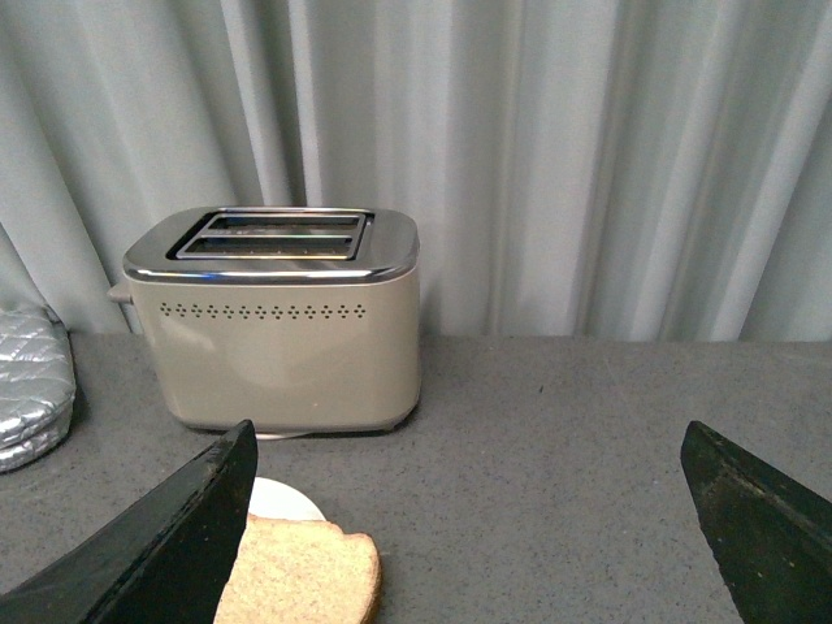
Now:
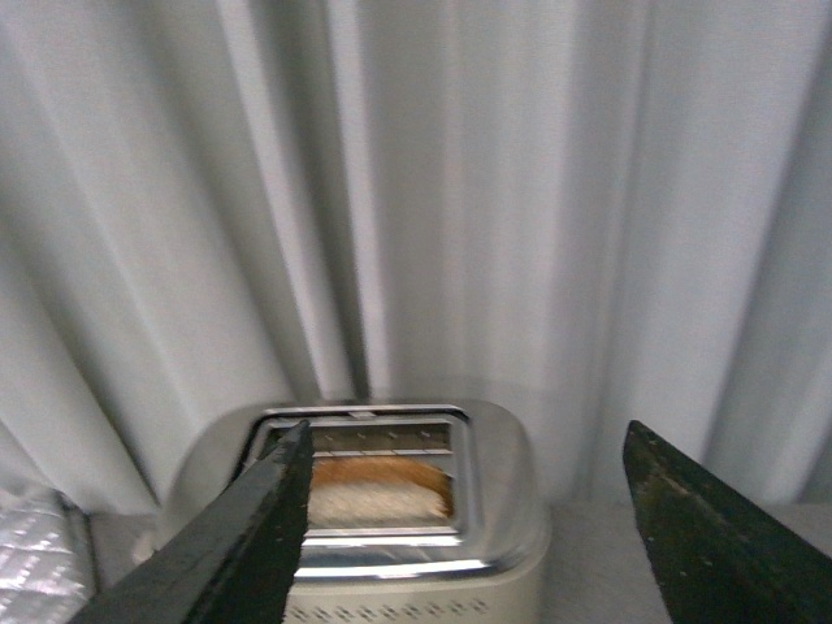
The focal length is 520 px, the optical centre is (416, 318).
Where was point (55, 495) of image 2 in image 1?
[42, 310]
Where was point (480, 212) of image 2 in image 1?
[395, 65]
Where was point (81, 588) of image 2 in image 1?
[62, 357]
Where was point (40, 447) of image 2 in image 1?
[33, 254]
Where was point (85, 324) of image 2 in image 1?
[75, 151]
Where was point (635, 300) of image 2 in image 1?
[519, 152]
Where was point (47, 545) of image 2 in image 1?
[35, 335]
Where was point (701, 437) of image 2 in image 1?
[573, 274]
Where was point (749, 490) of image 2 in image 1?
[619, 336]
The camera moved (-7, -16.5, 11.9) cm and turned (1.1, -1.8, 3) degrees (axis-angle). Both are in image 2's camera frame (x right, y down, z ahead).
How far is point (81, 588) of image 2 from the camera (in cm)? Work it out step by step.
Same point in image 1: (62, 357)
Lens distortion: small
Corrected for the turn = (62, 357) rotated by (-1.1, 1.8, -3) degrees = (87, 384)
Parallax in y = 384 - 588 = -204 px
Pixels from centre = 384 - 318 = 66 px
Depth = (focal length * move down - pixels from centre * move ahead) / parallax = (520 * (-16.5) - 66 * 11.9) / (-204) = (-8580 - 785.4) / (-204) = -9365.4 / (-204) = 45.9 cm
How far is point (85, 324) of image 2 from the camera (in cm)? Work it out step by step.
Same point in image 1: (75, 151)
Lens distortion: small
Corrected for the turn = (75, 151) rotated by (-1.1, 1.8, -3) degrees = (92, 182)
Parallax in y = 182 - 324 = -142 px
Pixels from centre = 182 - 318 = -136 px
Depth = (focal length * move down - pixels from centre * move ahead) / parallax = (520 * (-16.5) - (-136) * 11.9) / (-142) = (-8580 - (-1618.4)) / (-142) = -6961.6 / (-142) = 49.0 cm
